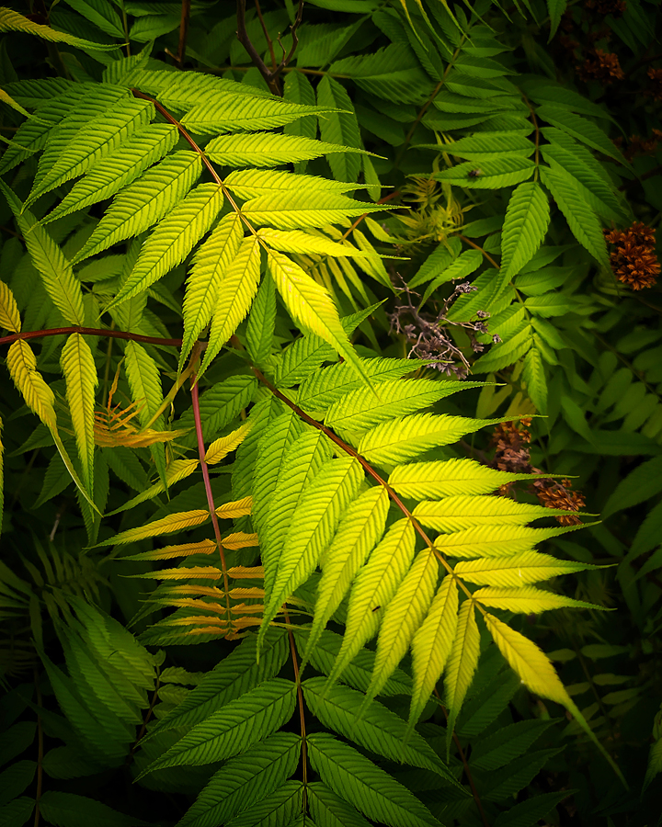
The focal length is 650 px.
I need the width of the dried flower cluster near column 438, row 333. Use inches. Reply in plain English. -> My estimate is 2.2in.
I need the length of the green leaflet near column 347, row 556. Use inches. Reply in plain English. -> I make the green leaflet near column 347, row 556 about 2.9in.
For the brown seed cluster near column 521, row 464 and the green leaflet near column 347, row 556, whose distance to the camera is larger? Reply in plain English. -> The brown seed cluster sits farther back.
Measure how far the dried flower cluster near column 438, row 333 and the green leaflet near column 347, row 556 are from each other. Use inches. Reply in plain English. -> About 8.1in apart.
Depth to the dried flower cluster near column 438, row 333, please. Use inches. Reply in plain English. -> Approximately 16.4in.
